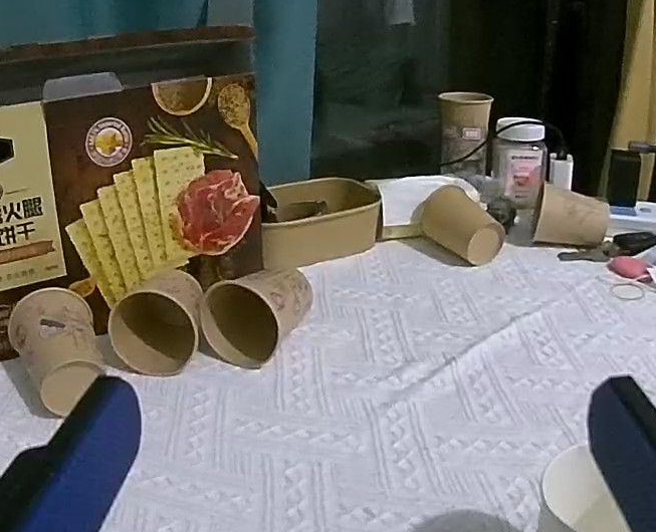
Question: the depth at pixel <176, 54>?
Answer: roughly 49.5 centimeters

Question: How far apart, point to point, are pixel <270, 97> and pixel <358, 164>?
Answer: roughly 87.0 centimeters

Question: What is the distance between the camera and pixel <382, 468>?
Answer: roughly 38.5 centimeters

Question: Give me the depth of pixel <617, 196>.
Answer: roughly 72.9 centimeters

Question: Find the distance between pixel <504, 110> and the camera.
Answer: roughly 132.0 centimeters

Question: depth from camera for pixel <270, 97>
Answer: roughly 66.6 centimeters

Question: How far from the camera would you say pixel <358, 164> is?
Answer: roughly 152.2 centimeters

